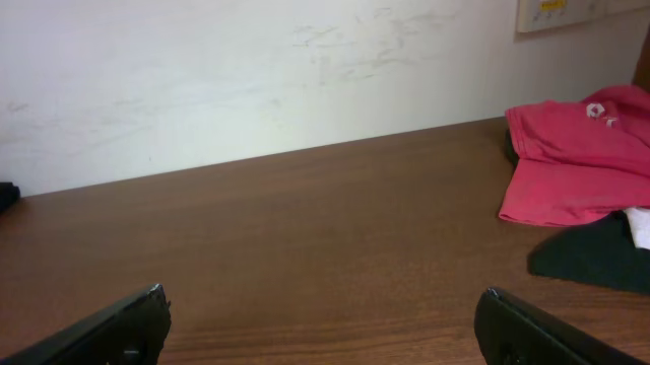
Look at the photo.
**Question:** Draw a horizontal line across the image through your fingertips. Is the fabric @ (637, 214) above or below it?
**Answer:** In the image, the fabric @ (637, 214) is above the fingertips.

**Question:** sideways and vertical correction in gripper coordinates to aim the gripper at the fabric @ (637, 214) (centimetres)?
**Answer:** Shift 29.6 cm right and 8.6 cm down.

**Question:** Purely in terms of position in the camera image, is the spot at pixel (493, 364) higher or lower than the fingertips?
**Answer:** The spot at pixel (493, 364) is lower in the camera image.

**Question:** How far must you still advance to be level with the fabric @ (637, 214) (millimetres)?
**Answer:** 198 mm forward.

